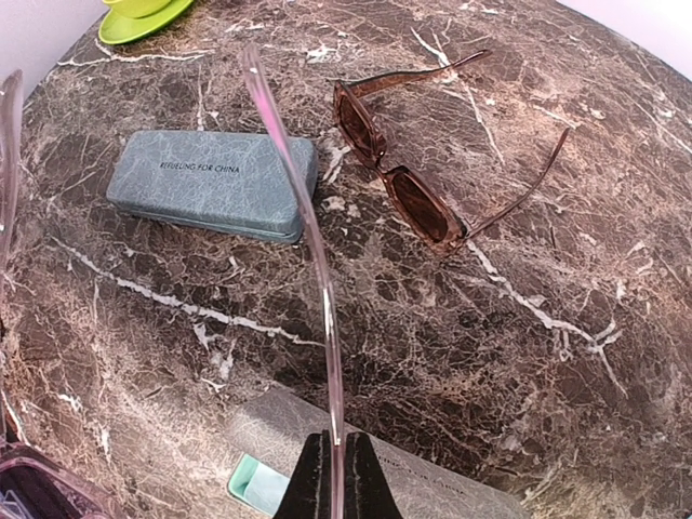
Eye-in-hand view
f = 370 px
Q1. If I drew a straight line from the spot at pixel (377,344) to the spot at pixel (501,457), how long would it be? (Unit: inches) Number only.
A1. 4.4

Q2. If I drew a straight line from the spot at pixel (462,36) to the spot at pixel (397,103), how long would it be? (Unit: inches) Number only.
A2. 4.6

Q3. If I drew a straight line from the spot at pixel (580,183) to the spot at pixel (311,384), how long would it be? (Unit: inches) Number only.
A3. 9.9

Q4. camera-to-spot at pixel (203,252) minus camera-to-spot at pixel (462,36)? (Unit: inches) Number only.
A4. -1.6

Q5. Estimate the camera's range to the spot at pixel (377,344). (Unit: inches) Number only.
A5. 9.0

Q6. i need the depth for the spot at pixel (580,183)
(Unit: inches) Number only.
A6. 9.7

